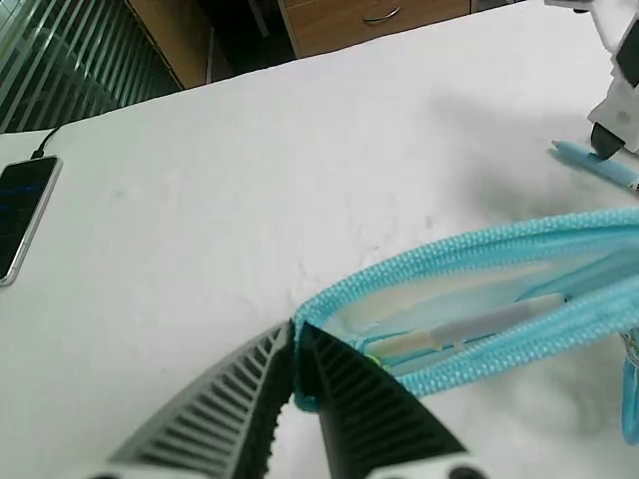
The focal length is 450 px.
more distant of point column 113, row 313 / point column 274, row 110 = point column 274, row 110
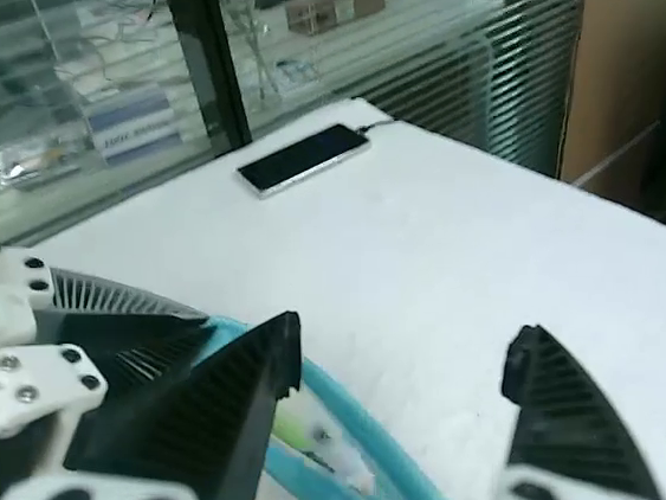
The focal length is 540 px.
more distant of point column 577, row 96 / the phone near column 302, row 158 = point column 577, row 96
